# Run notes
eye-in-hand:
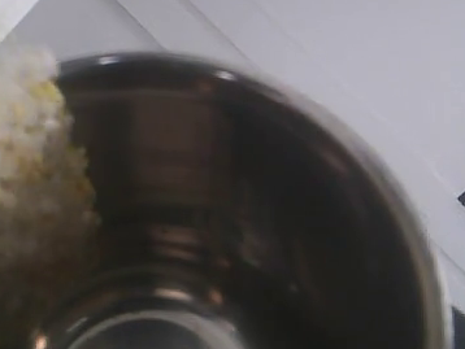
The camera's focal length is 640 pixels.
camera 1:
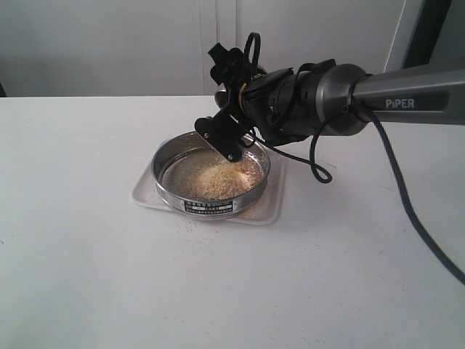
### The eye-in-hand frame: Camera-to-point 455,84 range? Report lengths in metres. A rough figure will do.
0.87 metres.

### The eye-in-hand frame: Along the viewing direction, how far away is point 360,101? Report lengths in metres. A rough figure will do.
0.90 metres.

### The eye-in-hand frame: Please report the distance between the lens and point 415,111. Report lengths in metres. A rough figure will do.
0.89 metres.

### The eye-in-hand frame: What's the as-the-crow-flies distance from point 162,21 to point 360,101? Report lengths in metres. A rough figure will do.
0.32 metres.

